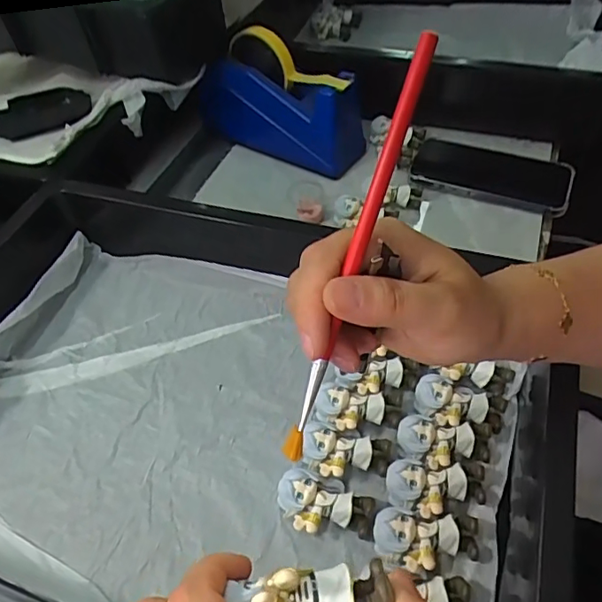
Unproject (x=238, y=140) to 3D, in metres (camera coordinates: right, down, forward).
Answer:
(-0.075, -0.192, 0.638)

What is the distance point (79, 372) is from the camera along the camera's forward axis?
0.445 metres

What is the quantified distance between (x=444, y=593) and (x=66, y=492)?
26.2cm

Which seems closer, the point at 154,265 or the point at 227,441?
the point at 227,441

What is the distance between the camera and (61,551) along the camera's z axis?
1.157 feet

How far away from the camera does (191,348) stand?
1.491 feet

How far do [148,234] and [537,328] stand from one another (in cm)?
33.5

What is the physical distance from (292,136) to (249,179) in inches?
2.68

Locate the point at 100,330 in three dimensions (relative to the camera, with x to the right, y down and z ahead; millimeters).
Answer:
(-177, 26, 472)

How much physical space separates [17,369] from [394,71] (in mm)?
482

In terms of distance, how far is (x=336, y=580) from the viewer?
0.599ft

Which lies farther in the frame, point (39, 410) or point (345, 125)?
point (345, 125)

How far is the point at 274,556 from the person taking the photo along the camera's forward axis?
344 mm

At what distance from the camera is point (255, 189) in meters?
0.562

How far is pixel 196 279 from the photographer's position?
497 millimetres

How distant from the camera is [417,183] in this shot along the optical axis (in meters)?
0.570

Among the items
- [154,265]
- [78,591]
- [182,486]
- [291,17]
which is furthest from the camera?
[291,17]

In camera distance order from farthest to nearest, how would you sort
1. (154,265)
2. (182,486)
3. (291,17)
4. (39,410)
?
(291,17) → (154,265) → (39,410) → (182,486)

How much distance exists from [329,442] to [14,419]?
252 millimetres

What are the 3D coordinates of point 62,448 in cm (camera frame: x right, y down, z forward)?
(-18.0, 11.1, 40.3)

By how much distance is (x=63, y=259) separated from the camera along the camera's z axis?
46.9cm

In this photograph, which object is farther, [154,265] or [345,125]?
[345,125]

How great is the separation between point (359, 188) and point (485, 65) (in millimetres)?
179
